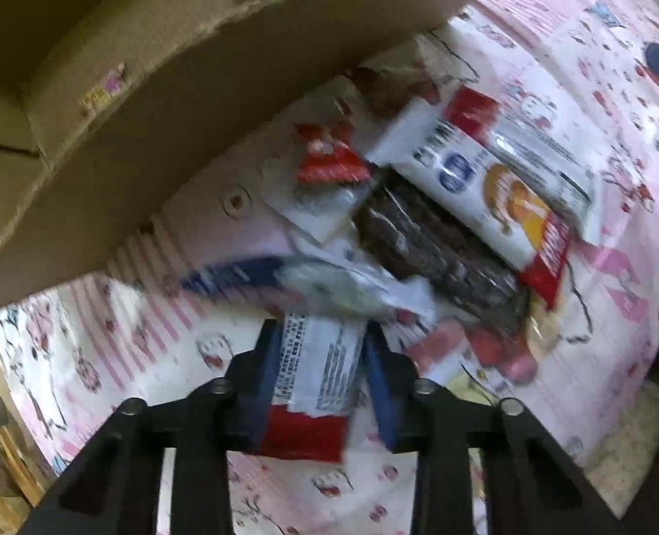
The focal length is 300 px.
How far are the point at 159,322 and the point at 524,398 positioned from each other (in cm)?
18.4

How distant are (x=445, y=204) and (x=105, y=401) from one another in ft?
0.654

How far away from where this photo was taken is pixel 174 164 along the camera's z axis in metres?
0.099

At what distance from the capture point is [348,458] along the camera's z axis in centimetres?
11.8

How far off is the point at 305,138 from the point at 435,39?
119 millimetres

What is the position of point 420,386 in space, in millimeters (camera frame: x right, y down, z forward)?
(27, 35, 80)

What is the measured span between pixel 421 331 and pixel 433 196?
0.187 feet

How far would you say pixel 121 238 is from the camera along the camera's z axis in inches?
4.93

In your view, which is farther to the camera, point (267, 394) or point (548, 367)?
point (548, 367)

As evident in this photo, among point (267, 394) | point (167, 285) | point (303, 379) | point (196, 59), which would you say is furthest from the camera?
point (167, 285)

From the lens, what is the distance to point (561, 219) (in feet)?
0.355

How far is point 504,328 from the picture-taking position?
114 millimetres

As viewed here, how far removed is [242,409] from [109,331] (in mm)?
111

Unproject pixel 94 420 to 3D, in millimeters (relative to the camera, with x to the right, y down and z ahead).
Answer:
(-138, 94, 120)

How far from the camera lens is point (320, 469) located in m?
0.117

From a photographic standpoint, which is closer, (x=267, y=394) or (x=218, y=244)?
(x=267, y=394)

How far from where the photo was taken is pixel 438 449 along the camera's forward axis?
56mm

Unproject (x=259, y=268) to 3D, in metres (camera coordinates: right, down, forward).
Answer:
(-0.028, 0.000, 0.119)

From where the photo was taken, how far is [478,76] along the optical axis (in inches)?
5.28

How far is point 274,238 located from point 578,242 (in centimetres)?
15.9

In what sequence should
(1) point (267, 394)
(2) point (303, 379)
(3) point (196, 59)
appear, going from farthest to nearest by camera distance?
(2) point (303, 379)
(1) point (267, 394)
(3) point (196, 59)

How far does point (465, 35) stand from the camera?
0.137m
